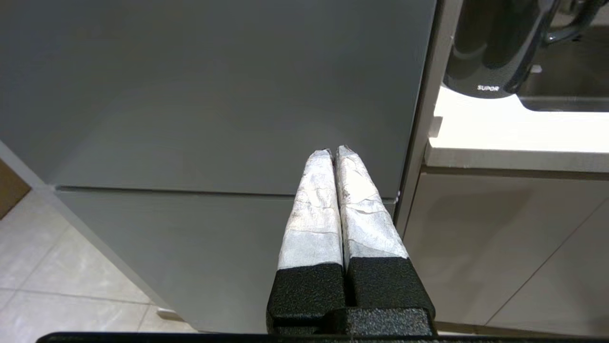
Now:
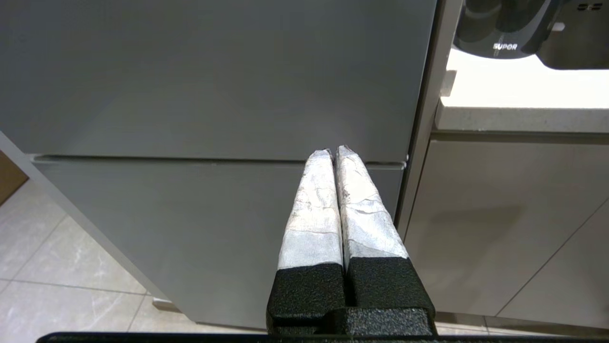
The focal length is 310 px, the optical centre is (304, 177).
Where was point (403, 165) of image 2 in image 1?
[395, 199]
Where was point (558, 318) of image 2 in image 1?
[543, 327]
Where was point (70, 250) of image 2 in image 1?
[74, 260]
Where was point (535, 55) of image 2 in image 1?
[515, 95]
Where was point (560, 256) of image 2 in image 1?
[542, 272]
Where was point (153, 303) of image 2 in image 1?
[157, 312]
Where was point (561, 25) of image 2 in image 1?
[539, 68]
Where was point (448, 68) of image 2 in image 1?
[435, 114]
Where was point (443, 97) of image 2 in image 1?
[431, 138]
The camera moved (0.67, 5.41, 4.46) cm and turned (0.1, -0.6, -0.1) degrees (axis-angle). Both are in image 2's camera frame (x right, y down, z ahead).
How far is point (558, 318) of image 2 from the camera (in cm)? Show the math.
Same point in image 1: (543, 327)
Lens distortion: small
Without the rotation = (543, 327) rotated by (-0.1, 0.6, 0.1) degrees = (548, 329)
Shift in y = 329 - 318 = 11 px
Pixels from centre = 329 - 177 = 152 px
Depth = (focal length * move down - pixels from centre * move ahead) / shift = (310 * 5.41 - 152 * 4.46) / 11 = (1677.1 - 677.92) / 11 = 999.18 / 11 = 90.8 cm
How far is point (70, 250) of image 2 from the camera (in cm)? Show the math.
Same point in image 1: (74, 260)
Lens distortion: small
Without the rotation = (74, 260) rotated by (-0.1, 0.6, 0.1) degrees = (79, 260)
Shift in y = 260 - 250 = 10 px
Pixels from centre = 260 - 177 = 83 px
Depth = (focal length * move down - pixels from centre * move ahead) / shift = (310 * 5.41 - 83 * 4.46) / 10 = (1677.1 - 370.18) / 10 = 1306.92 / 10 = 130.7 cm
